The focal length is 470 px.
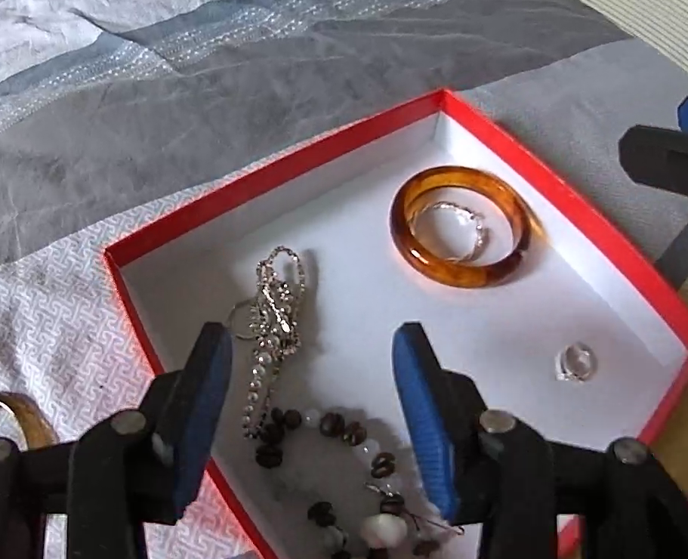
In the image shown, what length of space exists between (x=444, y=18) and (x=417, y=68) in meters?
0.122

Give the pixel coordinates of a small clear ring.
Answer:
(574,362)

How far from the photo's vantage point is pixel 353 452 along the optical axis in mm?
180

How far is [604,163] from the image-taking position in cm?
27.5

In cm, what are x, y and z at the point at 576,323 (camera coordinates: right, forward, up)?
(11.9, 21.7, -2.6)

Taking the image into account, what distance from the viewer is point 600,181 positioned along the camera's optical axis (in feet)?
0.868

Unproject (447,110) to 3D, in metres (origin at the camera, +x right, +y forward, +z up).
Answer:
(0.062, 0.253, 0.096)

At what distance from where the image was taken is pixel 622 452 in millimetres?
73

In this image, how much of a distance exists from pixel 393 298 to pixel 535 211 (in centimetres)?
9.5

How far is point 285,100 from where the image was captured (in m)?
0.295

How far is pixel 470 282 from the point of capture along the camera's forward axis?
0.711 feet

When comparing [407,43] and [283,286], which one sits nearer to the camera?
[283,286]

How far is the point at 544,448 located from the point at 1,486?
0.094 meters

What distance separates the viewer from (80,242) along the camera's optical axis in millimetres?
224

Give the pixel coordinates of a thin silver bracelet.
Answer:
(461, 223)

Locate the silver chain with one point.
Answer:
[276,308]

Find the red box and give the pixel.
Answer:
(627, 238)

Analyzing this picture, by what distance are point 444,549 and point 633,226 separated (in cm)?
21.2

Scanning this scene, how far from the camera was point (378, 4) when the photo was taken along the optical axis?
406 mm

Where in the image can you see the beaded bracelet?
(344,482)

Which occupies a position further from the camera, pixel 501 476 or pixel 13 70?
pixel 13 70

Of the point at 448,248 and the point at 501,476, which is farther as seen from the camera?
the point at 448,248
